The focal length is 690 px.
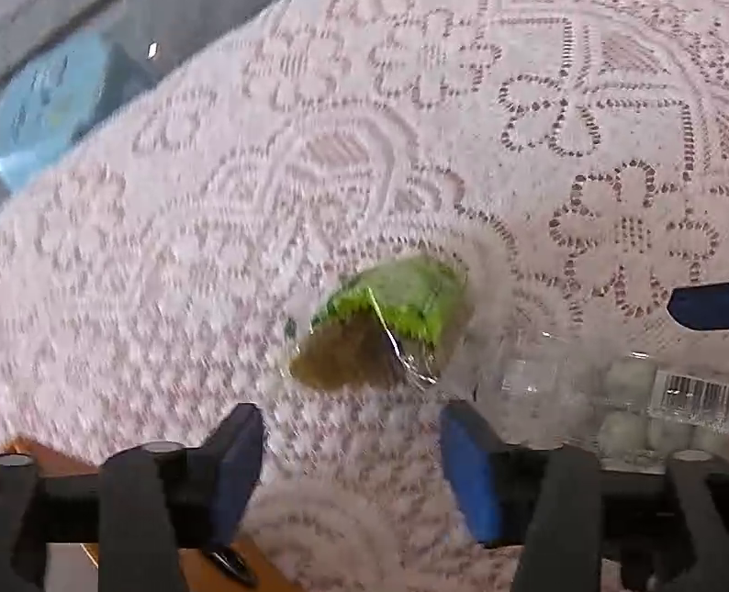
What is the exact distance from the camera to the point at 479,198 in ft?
0.91

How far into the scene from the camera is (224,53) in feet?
1.20

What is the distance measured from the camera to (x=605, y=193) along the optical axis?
0.858 feet

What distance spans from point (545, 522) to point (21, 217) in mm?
356

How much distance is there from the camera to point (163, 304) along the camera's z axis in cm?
29.9

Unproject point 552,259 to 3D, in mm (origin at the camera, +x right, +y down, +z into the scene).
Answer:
(72, -14, 258)

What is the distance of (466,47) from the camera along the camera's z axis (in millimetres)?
319

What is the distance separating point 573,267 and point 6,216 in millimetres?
307

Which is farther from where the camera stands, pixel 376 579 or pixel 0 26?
pixel 0 26

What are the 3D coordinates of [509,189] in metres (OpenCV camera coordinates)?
(0.059, -0.043, 0.274)

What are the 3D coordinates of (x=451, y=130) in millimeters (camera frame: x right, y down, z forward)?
(39, -73, 299)

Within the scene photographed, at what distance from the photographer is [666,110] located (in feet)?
0.89

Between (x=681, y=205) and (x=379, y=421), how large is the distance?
5.74 inches

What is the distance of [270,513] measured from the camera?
245 mm

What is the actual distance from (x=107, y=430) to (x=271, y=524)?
0.09m

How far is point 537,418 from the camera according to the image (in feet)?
0.75

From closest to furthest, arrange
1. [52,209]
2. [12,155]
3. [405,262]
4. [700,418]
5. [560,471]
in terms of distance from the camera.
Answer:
[560,471] → [700,418] → [405,262] → [52,209] → [12,155]

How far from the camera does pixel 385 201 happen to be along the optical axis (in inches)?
11.40

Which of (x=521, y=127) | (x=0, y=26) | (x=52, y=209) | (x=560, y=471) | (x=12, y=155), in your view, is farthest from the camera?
(x=0, y=26)

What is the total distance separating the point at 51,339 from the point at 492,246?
211 mm

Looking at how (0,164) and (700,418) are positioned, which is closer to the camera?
(700,418)

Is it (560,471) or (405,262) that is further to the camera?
(405,262)

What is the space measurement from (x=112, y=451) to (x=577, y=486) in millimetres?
233
